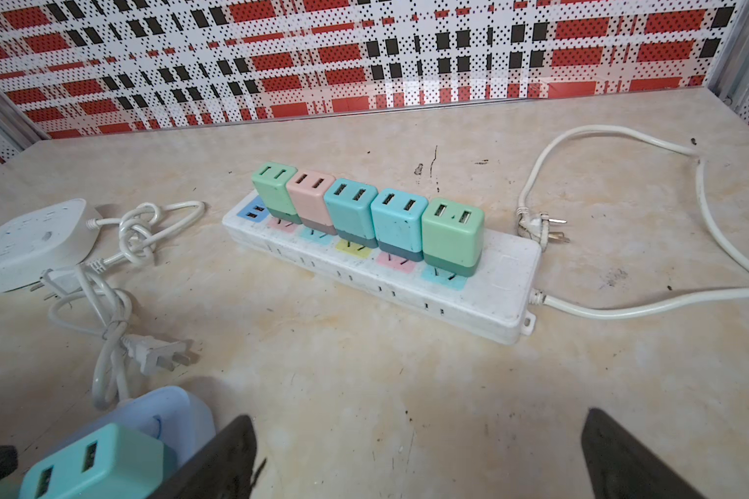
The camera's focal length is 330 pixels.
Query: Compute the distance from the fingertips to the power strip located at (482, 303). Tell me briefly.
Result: About 14.7 centimetres from the power strip located at (482, 303).
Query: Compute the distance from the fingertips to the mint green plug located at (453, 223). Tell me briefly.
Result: About 14.6 centimetres from the mint green plug located at (453, 223).
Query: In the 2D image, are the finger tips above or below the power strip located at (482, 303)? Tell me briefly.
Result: The finger tips appear below the power strip located at (482, 303) in the 2D image.
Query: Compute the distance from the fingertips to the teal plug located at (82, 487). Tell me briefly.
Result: About 15.9 centimetres from the teal plug located at (82, 487).
